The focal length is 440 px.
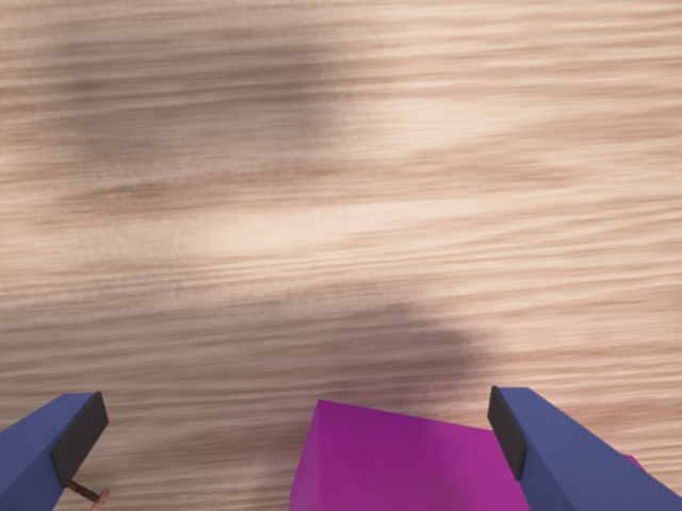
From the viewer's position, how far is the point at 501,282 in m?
0.139

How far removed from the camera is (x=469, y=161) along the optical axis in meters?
0.125

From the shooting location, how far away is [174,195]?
0.404ft

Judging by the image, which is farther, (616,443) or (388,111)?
(616,443)

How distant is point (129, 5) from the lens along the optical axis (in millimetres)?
107

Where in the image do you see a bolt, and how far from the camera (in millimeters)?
[90,495], 152 millimeters

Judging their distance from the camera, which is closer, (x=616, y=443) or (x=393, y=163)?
(x=393, y=163)

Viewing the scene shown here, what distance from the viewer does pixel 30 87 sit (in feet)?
0.366

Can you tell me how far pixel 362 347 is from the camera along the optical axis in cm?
14.4

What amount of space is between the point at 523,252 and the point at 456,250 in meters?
0.021

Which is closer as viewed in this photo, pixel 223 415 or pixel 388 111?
pixel 388 111

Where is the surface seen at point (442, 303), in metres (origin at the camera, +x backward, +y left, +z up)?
(-0.140, -0.033, -0.016)

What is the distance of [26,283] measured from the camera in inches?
5.09

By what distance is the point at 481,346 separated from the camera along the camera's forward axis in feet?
0.481

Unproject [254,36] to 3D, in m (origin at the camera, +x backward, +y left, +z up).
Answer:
(-0.111, 0.022, 0.056)

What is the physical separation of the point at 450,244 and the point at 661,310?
0.256 ft

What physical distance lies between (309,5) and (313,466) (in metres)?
0.127

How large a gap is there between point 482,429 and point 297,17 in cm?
14.6
